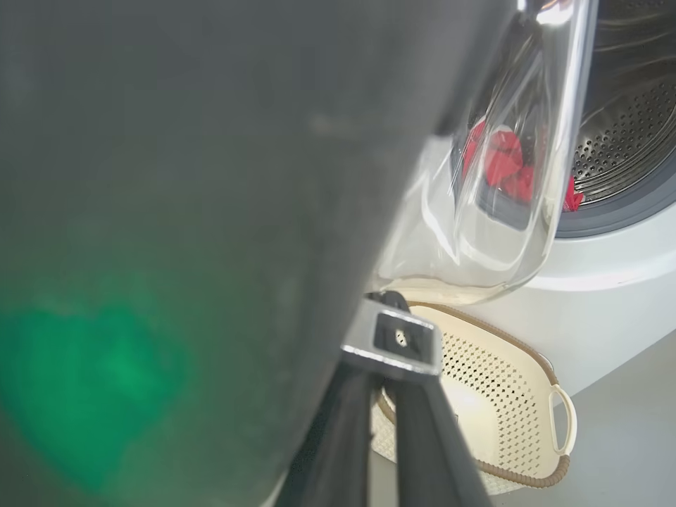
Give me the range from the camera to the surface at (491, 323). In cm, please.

About 55.3 cm

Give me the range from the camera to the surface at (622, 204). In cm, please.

About 39.9 cm

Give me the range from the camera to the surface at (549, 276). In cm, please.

About 47.8 cm

